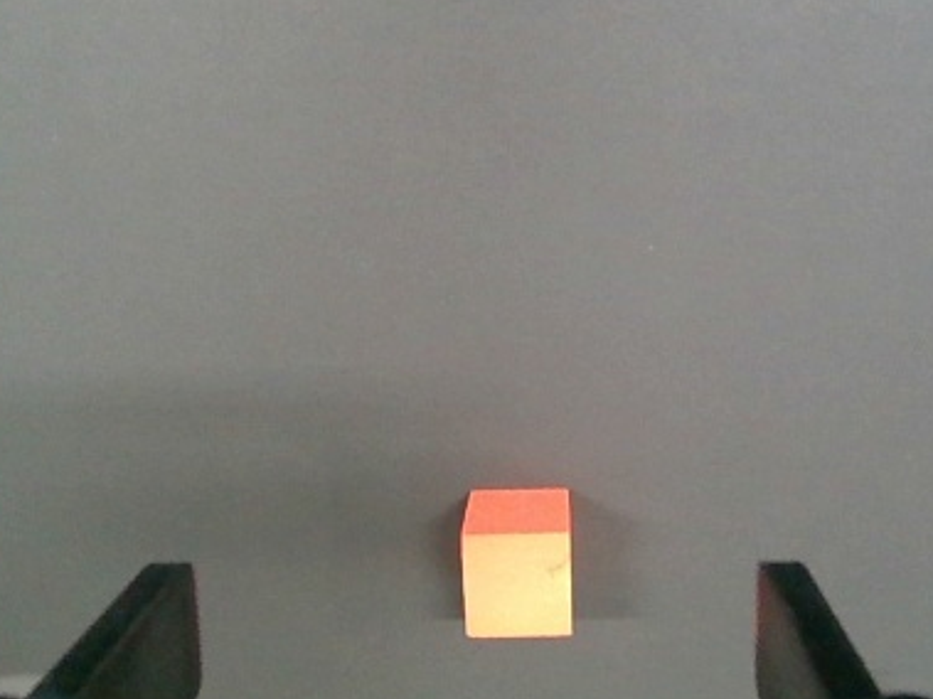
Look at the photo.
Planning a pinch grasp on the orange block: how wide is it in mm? Probably around 62 millimeters.
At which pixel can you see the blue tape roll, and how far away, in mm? I can't answer that: there isn't a blue tape roll in the photo.
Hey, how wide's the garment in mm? I can't tell, because I don't see any garment.
